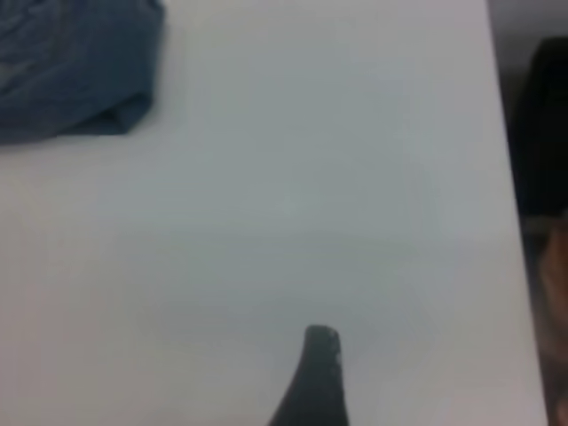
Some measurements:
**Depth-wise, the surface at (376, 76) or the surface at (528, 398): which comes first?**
the surface at (528, 398)

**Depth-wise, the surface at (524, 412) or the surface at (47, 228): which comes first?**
the surface at (524, 412)

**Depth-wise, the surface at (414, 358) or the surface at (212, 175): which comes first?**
the surface at (414, 358)

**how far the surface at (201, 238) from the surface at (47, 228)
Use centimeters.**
12.9 centimeters

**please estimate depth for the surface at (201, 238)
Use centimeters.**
45.3 centimeters

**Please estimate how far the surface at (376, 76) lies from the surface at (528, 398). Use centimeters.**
33.9 centimeters

